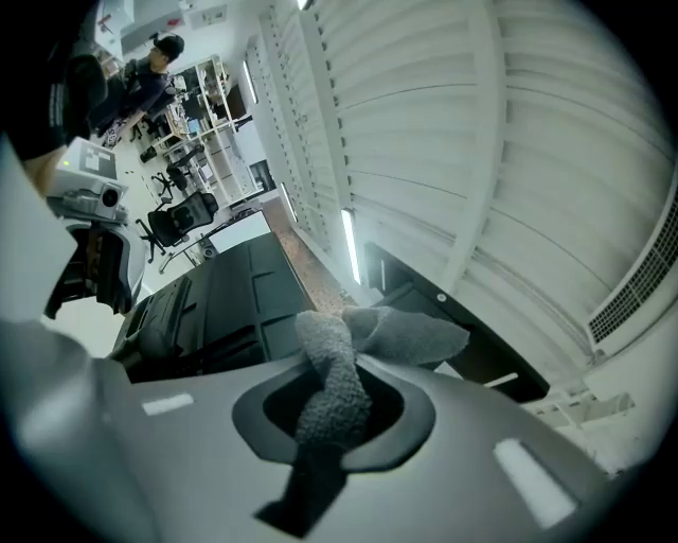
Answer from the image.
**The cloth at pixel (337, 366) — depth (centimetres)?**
~8.0 cm

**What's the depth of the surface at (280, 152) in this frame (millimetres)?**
~3723 mm

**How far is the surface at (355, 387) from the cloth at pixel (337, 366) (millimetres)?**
~15 mm

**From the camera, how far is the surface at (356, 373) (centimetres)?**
~8.1 cm

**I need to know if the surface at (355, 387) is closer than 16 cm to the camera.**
yes

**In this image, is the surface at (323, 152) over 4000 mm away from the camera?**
no

